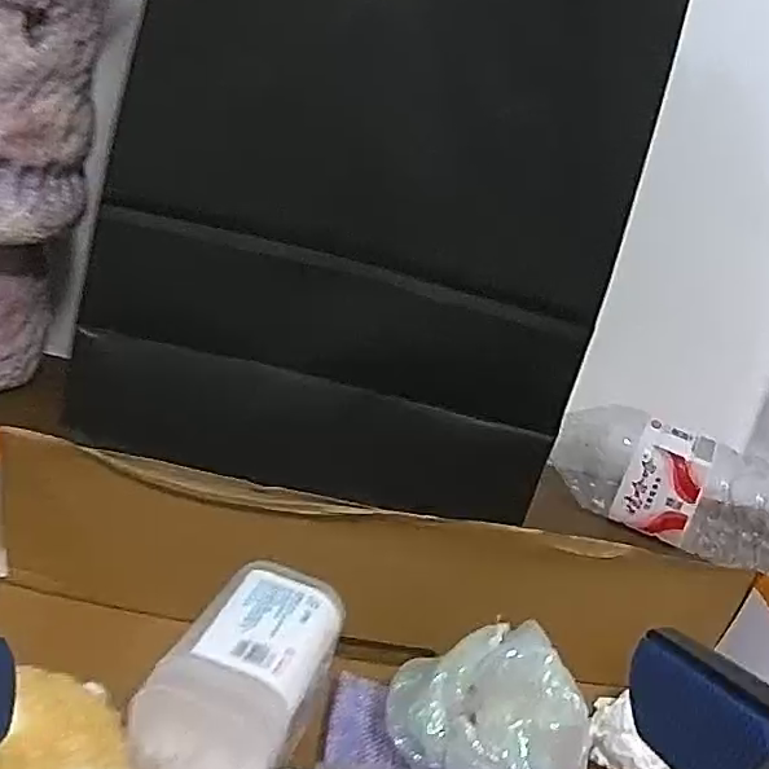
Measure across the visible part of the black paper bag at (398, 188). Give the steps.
Physical span ~ 25.0 cm
Endpoints: (117, 118), (621, 244)
Span in pixels = sqrt((621 - 117)**2 + (244 - 118)**2) = 520 px
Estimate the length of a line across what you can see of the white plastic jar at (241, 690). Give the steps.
Physical span ~ 4.5 cm
Endpoints: (167, 651), (303, 723)
Span in pixels = sqrt((303 - 167)**2 + (723 - 651)**2) = 154 px
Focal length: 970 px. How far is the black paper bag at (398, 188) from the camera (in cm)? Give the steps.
Distance = focal length * physical span / span in pixels = 970 * 25.0 / 520 = 46.6 cm
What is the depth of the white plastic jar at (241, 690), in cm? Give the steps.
Distance = focal length * physical span / span in pixels = 970 * 4.5 / 154 = 28.3 cm
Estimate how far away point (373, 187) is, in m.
0.456
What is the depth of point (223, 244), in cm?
46.5
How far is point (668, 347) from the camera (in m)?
0.599
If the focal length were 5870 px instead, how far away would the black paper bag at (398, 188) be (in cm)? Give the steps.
Distance = focal length * physical span / span in pixels = 5870 * 25.0 / 520 = 282.2 cm
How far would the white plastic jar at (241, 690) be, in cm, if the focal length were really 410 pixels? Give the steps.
Distance = focal length * physical span / span in pixels = 410 * 4.5 / 154 = 12.0 cm
